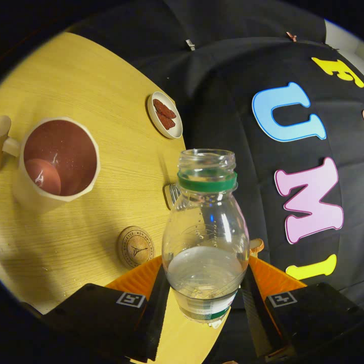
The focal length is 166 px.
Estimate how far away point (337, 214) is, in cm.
54.2
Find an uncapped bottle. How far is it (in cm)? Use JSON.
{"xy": [205, 227], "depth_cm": 9.0}
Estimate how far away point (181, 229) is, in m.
0.093
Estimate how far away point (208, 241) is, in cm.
9.0
